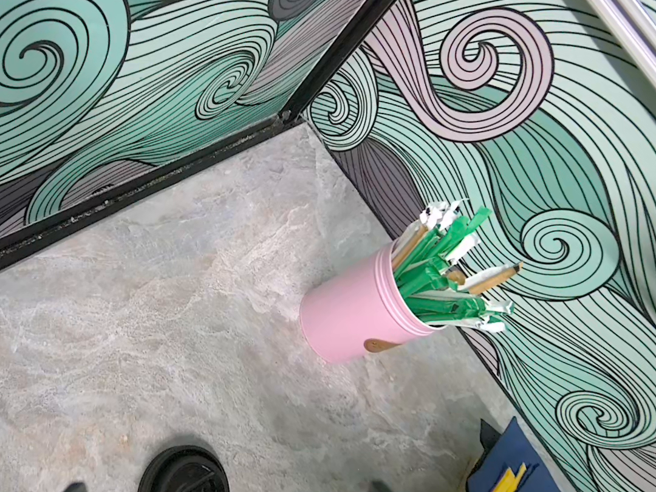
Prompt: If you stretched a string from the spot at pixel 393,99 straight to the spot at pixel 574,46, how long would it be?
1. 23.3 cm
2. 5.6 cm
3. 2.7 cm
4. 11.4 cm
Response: 1.

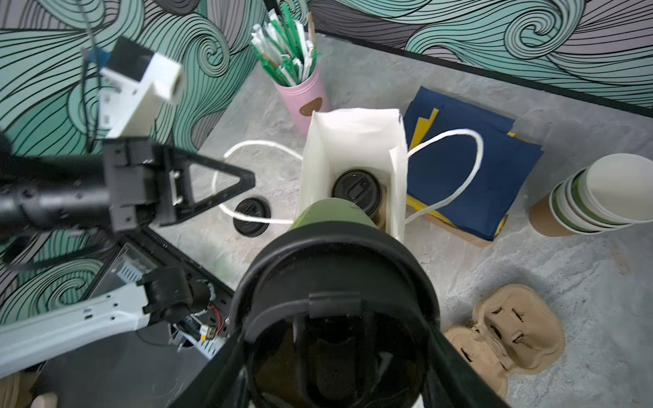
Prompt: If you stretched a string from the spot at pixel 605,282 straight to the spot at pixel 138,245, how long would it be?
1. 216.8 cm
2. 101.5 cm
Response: 2.

